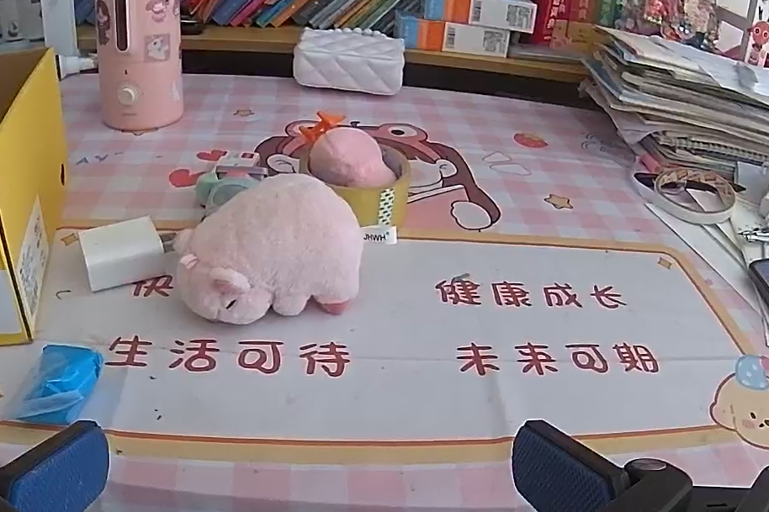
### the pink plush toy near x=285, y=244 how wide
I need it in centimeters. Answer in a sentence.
The real-world width of the pink plush toy near x=285, y=244 is close to 7.3 centimeters.

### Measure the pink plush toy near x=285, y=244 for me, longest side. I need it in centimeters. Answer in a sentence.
Based on the photo, the length of the pink plush toy near x=285, y=244 is estimated at 10.2 centimeters.

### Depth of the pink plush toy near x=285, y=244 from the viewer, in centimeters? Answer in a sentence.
The camera is separated from the pink plush toy near x=285, y=244 by 33.3 centimeters.

